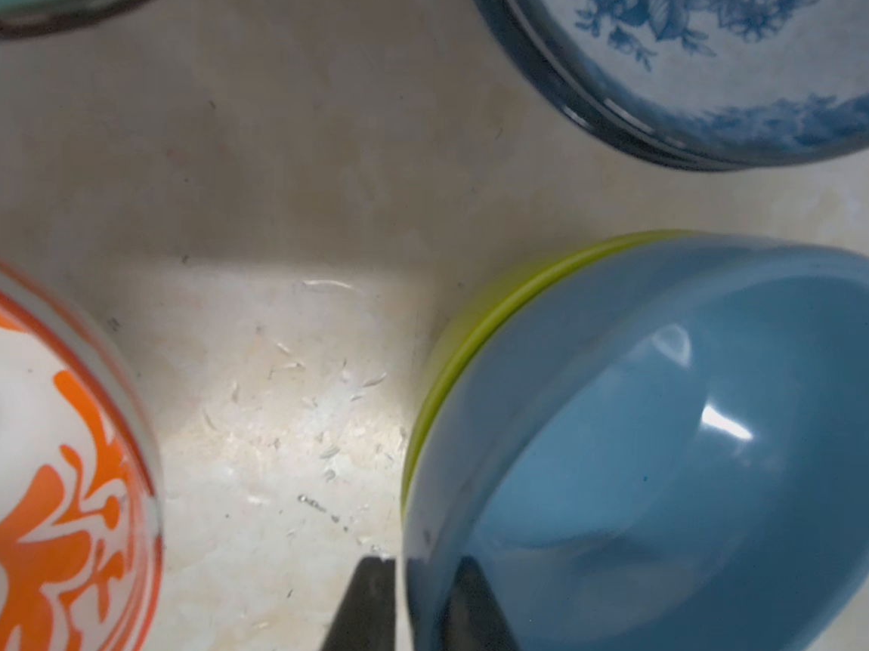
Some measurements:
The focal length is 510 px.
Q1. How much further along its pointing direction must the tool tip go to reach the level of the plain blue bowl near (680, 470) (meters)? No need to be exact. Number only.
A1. 0.04

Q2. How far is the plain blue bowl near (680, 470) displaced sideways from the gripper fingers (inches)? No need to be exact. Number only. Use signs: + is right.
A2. +3

